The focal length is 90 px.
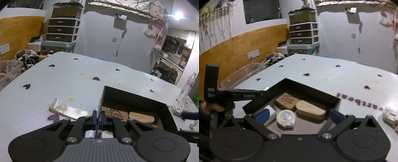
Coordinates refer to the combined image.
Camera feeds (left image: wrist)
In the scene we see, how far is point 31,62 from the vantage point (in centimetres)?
64.7

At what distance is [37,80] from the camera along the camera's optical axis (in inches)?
10.68

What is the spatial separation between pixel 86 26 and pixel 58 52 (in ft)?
2.150

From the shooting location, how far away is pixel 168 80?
1.099m

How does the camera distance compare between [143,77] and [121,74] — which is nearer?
[121,74]

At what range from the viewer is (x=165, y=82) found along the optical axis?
0.611m

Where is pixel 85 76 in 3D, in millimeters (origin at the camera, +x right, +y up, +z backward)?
(-55, 58, -369)

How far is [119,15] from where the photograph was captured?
80.0cm

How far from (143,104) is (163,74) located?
3.931ft

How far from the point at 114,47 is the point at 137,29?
39.4 cm

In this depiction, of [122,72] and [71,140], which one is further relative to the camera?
[122,72]

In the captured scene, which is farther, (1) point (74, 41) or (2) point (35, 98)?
(1) point (74, 41)

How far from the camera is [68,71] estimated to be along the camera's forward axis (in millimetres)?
369

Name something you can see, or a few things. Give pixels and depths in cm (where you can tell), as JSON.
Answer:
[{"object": "engraved wooden block", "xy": [114, 114], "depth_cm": 21.5}, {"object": "cream curved strip", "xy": [62, 107], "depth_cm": 21.0}, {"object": "clear plastic bin", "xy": [8, 70]}, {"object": "white table", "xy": [74, 77], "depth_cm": 34.3}, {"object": "water bottle", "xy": [188, 84]}, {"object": "black open box", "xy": [136, 98], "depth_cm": 22.5}]

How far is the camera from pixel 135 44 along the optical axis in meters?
1.002

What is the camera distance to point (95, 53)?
3.673 feet

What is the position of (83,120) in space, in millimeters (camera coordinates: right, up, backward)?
(-16, -32, -95)

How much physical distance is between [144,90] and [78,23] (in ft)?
3.256
